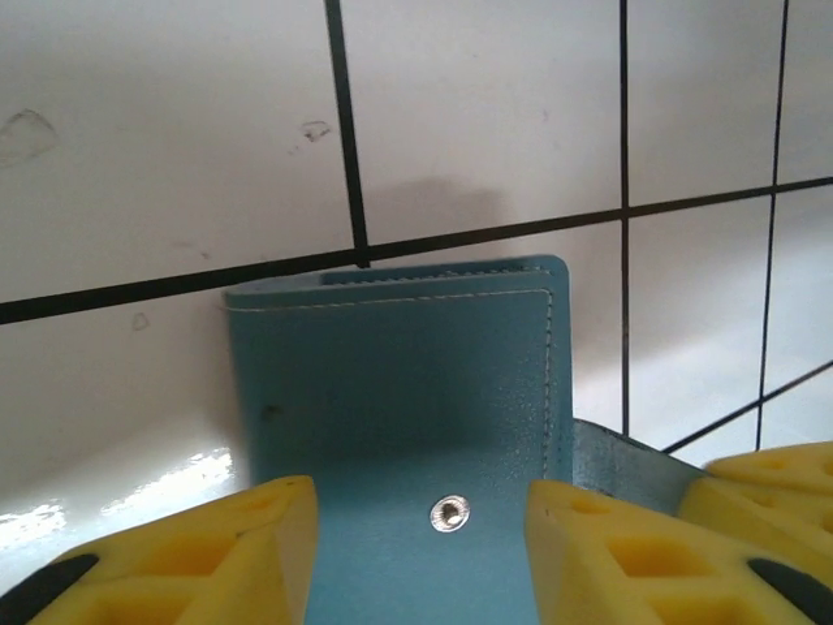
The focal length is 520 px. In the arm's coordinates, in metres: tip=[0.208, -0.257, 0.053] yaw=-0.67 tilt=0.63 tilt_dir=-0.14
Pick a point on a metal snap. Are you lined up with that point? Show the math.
Metal snap: pixel (449, 514)
Where the gripper would land if lowered straight down: (363, 456)
Gap right in the picture ≈ 0.019 m
Gap up in the picture ≈ -0.016 m
Picture right, in the arm's axes = (cos(yaw), sin(yaw)) = (cos(-0.67), sin(-0.67)) = (0.784, -0.621)
Picture up, in the arm's axes = (-sin(yaw), cos(yaw)) = (0.621, 0.784)
Move = gap right * picture right + gap up * picture up = 0.019 * (0.784, -0.621) + (-0.016) * (0.621, 0.784) = (0.005, -0.024) m
Goal = tip + move = (0.208, -0.257) + (0.005, -0.024) = (0.213, -0.281) m
Distance to move = sqrt(0.005^2 + (-0.024)^2) = 0.025 m
Lined up (within 0.02 m)? 0.025 >= 0.02, so no
